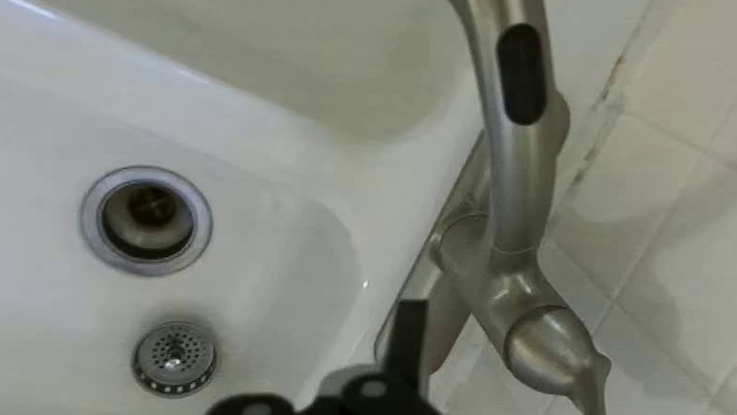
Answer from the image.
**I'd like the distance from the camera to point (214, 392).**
737 millimeters

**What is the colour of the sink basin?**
White

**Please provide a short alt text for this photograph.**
A top-down view of a white sink with a metal faucet, an open drain and a loose strainer beside it.

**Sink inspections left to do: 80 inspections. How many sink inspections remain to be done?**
There are 80 inspections left to do.

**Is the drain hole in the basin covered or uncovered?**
Uncovered

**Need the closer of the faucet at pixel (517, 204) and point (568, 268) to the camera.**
the faucet at pixel (517, 204)

